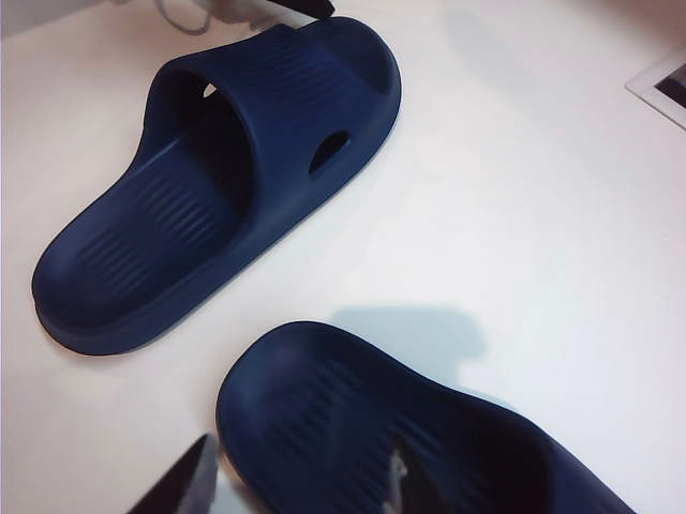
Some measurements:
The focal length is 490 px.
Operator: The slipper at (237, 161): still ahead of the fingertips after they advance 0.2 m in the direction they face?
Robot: Yes
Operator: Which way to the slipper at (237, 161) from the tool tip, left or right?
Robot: left
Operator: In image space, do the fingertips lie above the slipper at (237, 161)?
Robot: No
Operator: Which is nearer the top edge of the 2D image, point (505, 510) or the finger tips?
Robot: The finger tips
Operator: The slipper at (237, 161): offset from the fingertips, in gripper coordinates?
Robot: Left 0.068 m, then down 0.031 m, then forward 0.236 m
